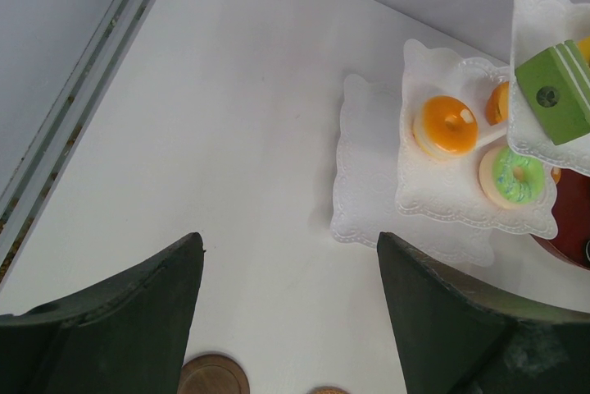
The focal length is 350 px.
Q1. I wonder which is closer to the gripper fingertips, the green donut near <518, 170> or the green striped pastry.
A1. the green striped pastry

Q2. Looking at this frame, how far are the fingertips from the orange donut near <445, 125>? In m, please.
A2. 0.270 meters

